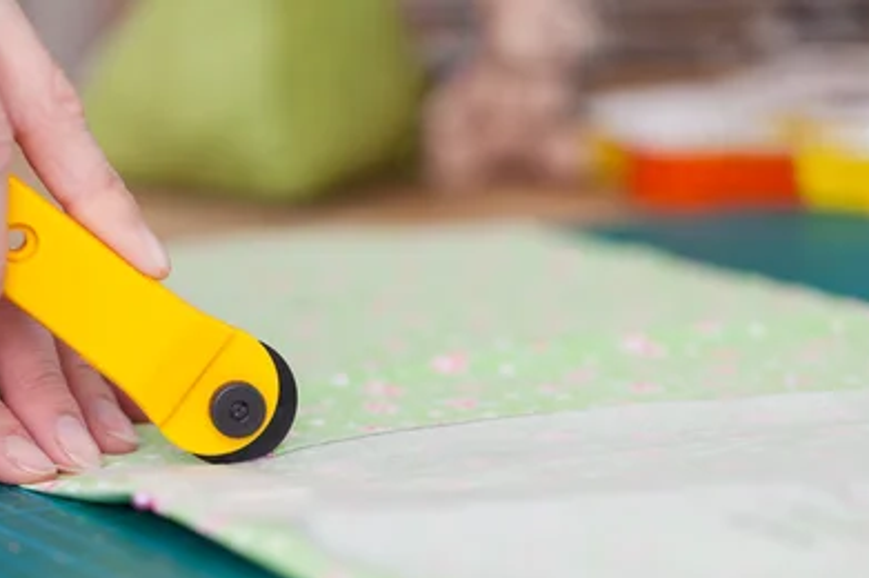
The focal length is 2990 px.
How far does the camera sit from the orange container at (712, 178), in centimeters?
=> 141.4 cm
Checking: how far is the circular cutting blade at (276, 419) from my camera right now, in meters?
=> 0.726 m
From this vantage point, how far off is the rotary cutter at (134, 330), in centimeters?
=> 71.4 cm
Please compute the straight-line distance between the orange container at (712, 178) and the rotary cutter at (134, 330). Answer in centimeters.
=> 74.6 cm
